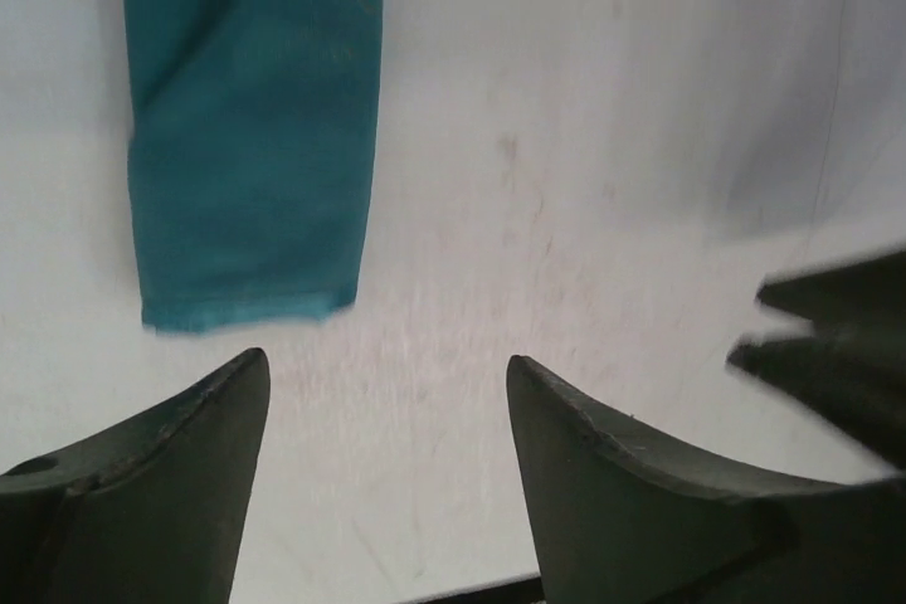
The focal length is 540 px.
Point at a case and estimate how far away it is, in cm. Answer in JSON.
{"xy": [252, 165], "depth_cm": 20.0}
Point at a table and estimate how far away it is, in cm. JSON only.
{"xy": [609, 188], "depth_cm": 25.4}
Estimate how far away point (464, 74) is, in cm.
22.2
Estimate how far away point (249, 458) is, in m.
0.132
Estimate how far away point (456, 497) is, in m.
0.307
